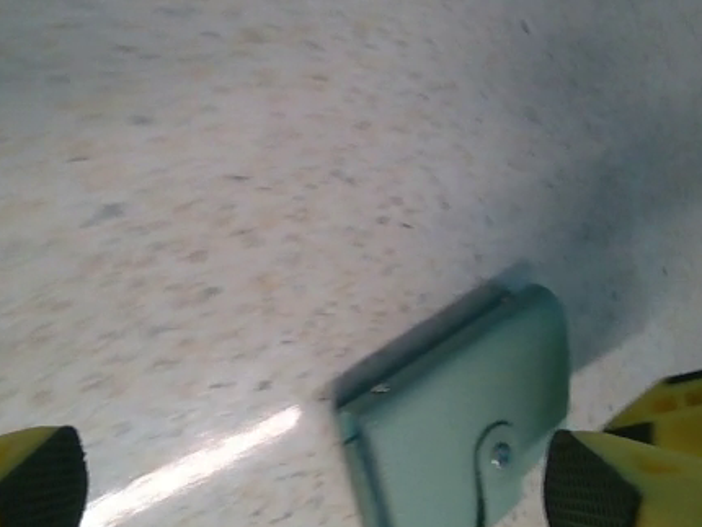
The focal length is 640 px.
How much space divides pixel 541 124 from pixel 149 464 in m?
0.207

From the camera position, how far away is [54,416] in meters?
0.164

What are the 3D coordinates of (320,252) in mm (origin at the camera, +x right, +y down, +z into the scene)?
(-10, -4, 212)

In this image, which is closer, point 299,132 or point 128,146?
point 128,146

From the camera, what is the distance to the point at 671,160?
13.92 inches

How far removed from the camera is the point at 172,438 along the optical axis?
0.186 metres

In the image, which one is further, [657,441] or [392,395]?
[657,441]

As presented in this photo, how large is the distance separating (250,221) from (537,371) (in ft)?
0.456

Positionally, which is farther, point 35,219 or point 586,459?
point 35,219

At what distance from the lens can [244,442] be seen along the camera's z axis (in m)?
0.201

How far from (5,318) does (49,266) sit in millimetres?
17

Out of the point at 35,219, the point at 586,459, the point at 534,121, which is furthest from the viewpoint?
the point at 534,121

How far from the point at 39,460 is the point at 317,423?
0.479 ft

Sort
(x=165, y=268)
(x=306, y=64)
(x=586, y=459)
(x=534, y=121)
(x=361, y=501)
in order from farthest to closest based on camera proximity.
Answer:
(x=534, y=121)
(x=361, y=501)
(x=306, y=64)
(x=165, y=268)
(x=586, y=459)

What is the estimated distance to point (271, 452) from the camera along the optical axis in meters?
0.208

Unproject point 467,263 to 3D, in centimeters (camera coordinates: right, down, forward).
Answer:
(4.6, 0.0, 25.8)

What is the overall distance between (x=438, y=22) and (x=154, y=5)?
111 mm

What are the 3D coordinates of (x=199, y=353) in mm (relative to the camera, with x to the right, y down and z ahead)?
(-45, 27, 188)

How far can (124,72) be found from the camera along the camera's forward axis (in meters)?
0.165

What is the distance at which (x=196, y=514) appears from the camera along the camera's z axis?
0.193 metres

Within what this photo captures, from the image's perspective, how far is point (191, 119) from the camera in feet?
0.584

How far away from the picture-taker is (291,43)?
0.196m
